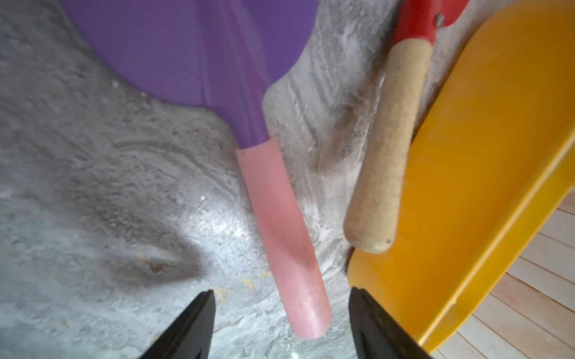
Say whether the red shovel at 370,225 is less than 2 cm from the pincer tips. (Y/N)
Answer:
N.
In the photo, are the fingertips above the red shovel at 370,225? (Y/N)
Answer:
N.
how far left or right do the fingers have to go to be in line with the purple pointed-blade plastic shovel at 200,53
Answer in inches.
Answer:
It's 1 in left.
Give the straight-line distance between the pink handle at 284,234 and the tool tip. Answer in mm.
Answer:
About 32 mm straight-line.
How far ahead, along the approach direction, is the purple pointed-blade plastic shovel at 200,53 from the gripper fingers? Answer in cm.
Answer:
That'd be 1 cm.
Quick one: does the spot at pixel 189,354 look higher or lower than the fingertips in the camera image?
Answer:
The spot at pixel 189,354 is lower in the camera image.
